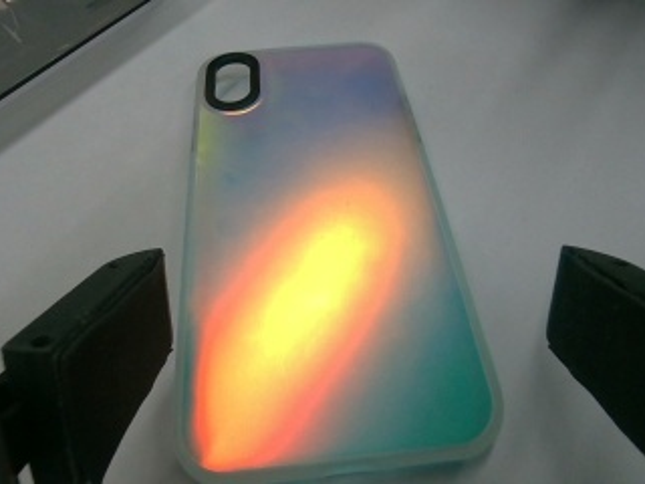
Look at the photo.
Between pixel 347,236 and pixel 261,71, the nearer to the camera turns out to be pixel 347,236.
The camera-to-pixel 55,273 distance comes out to 123 mm.
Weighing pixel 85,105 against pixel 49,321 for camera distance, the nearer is pixel 49,321.
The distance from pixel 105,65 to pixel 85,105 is 24 mm.
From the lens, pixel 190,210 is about 136 mm away.
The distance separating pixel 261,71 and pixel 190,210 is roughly 70 mm.
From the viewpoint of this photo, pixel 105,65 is 173 mm away.
